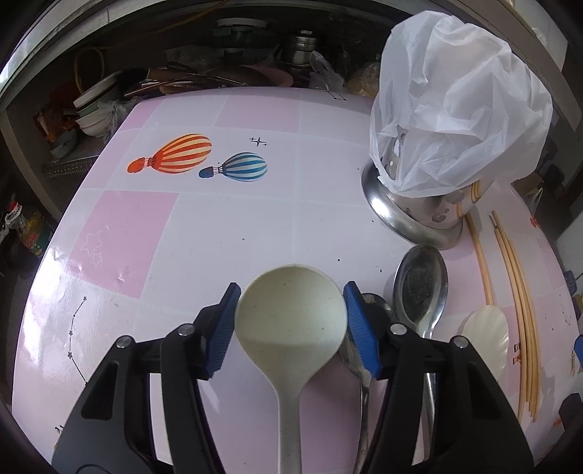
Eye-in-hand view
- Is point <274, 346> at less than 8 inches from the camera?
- yes
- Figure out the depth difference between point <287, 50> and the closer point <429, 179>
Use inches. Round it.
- about 15 inches
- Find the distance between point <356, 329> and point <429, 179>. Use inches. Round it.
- about 4 inches
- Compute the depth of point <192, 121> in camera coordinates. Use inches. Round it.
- about 9 inches
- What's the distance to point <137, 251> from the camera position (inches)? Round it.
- about 5 inches
